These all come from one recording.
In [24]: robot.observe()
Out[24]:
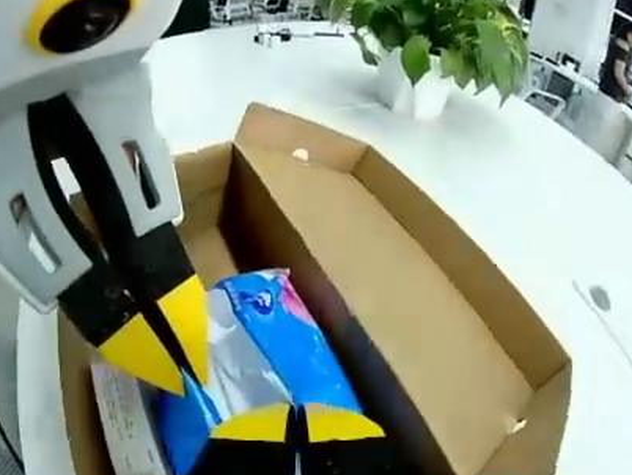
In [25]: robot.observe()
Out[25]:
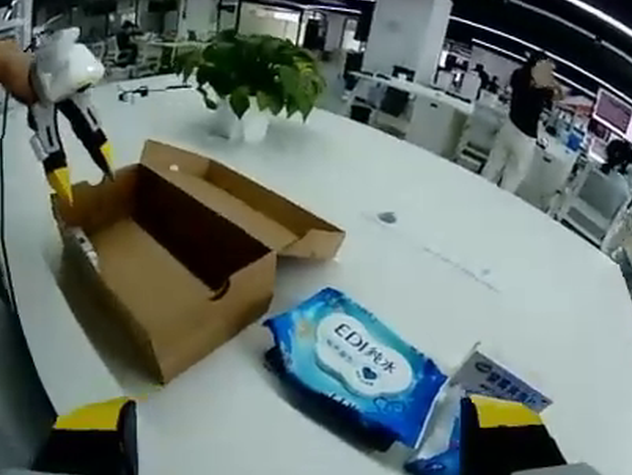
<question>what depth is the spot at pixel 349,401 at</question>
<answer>roughly 10.4 inches</answer>
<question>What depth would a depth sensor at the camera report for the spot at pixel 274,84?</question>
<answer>roughly 28.0 inches</answer>
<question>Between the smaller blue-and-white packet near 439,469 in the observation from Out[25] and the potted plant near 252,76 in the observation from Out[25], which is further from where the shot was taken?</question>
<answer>the potted plant</answer>
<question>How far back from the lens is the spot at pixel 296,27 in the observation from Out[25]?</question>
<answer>roughly 215.4 inches</answer>
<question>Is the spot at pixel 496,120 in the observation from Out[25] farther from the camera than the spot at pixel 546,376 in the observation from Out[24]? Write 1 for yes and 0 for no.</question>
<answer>1</answer>
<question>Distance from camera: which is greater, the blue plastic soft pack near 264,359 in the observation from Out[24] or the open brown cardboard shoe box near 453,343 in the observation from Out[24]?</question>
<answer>the open brown cardboard shoe box</answer>
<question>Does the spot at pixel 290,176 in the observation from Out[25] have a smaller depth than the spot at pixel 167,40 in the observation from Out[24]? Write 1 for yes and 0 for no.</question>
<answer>1</answer>
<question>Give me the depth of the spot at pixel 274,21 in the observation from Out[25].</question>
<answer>roughly 216.0 inches</answer>
